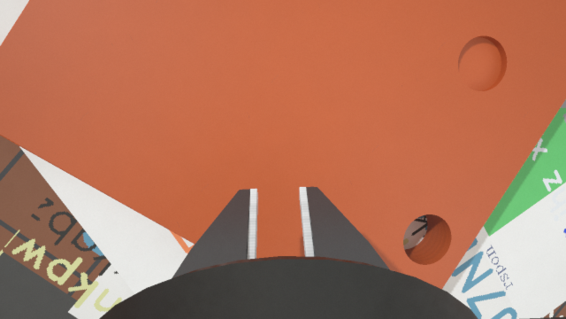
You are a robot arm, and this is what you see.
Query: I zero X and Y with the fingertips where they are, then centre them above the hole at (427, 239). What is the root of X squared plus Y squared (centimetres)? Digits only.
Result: 7.7
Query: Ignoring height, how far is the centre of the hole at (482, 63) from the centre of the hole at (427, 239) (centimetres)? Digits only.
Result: 7.8
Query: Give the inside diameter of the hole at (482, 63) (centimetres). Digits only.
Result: 2.3
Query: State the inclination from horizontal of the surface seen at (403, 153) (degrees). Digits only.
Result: 0
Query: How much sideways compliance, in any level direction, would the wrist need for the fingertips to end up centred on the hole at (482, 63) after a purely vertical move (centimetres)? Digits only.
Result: 10.3
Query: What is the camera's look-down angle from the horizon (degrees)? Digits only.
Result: 78
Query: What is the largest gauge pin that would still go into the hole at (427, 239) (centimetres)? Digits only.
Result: 2.3
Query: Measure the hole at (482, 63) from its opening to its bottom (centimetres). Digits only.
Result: 0.3
